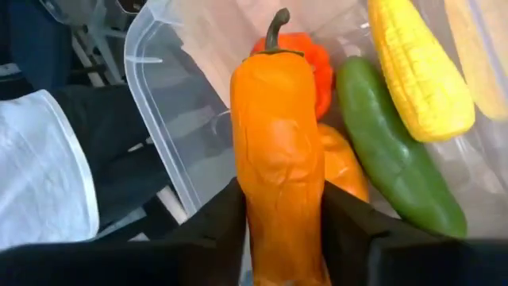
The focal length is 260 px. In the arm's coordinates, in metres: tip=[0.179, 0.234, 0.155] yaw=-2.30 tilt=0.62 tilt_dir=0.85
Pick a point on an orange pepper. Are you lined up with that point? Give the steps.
Orange pepper: pixel (278, 151)
Going straight down, the gripper lands at: (375, 112)
Gap right in the image ≈ 0.008 m (as if seen from straight overhead; perspective puts the point's pixel left of the landing spot)
Gap up in the image ≈ 0.024 m (as if seen from straight overhead; perspective puts the point's pixel below the landing spot)
Image right, in the arm's axes = (cos(yaw), sin(yaw)) = (cos(-2.30), sin(-2.30)) = (-0.666, -0.746)
Image up, in the arm's axes = (-sin(yaw), cos(yaw)) = (0.746, -0.666)
Move = gap right × image right + gap up × image up = 0.008 × (-0.666, -0.746) + 0.024 × (0.746, -0.666) = (0.013, -0.022) m
New position = tip + move = (0.179, 0.234) + (0.013, -0.022) = (0.192, 0.212) m
Length of the move = √(0.013² + (-0.022)²) = 0.026 m
Lined up (within 0.02 m)? 0.026 ≥ 0.02, so no
